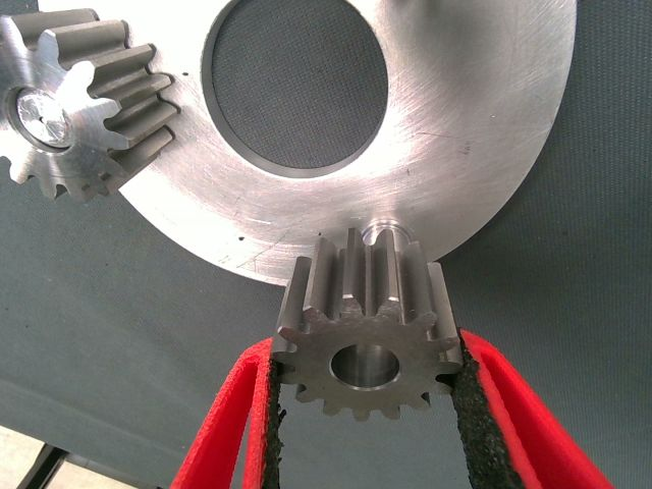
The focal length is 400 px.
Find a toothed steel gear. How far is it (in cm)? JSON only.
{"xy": [349, 321], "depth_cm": 7.9}
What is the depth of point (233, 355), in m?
0.183
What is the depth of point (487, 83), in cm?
10.1
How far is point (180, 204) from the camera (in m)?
0.133
